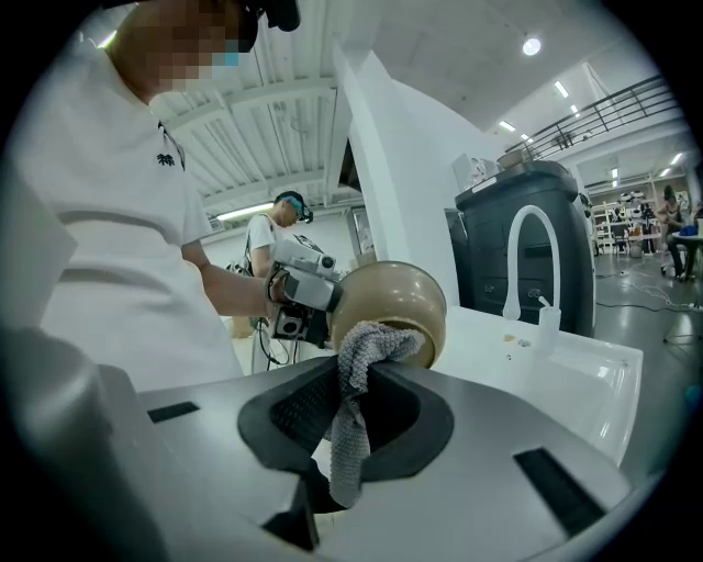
| distance camera to the cloth at x=354, y=379 | 0.071 m |
| spatial distance the cloth at x=354, y=379 to the spot at pixel x=291, y=273 | 0.138 m |
| farther from lens, the spot at pixel x=291, y=273 or the spot at pixel x=394, y=197 | the spot at pixel x=394, y=197 |
| the spot at pixel x=254, y=143 vs the spot at pixel x=242, y=202 nearer | the spot at pixel x=254, y=143 |
| Euclidean the spot at pixel x=254, y=143–the spot at pixel x=437, y=382 | 2.484 m |
| the spot at pixel x=366, y=383 depth value | 0.071 m |
